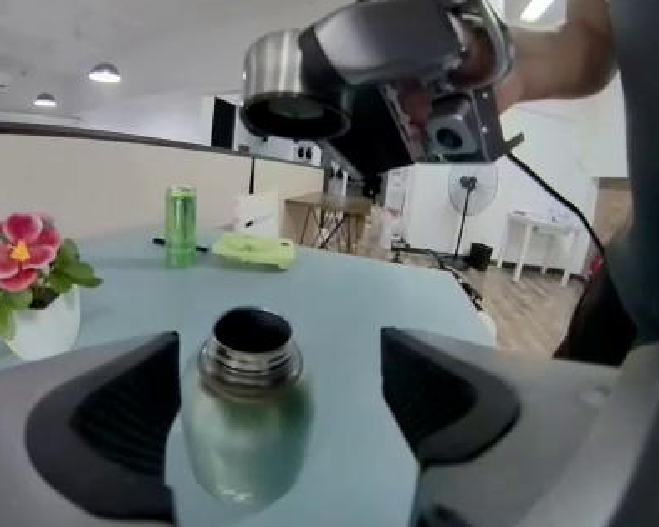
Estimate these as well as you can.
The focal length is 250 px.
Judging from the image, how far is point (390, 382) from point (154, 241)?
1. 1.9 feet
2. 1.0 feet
1. 1.9 feet
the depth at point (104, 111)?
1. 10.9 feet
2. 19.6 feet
1. 10.9 feet
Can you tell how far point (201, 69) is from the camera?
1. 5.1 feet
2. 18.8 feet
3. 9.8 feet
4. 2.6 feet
3. 9.8 feet
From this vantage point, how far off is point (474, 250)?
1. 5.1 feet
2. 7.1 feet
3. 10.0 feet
3. 10.0 feet
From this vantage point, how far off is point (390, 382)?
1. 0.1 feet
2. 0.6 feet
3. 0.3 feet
3. 0.3 feet
